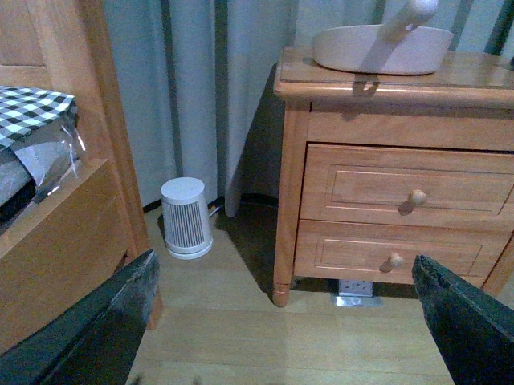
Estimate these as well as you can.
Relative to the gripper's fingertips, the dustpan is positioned 16.7 centimeters right, 2.9 centimeters up and 41.0 centimeters forward.
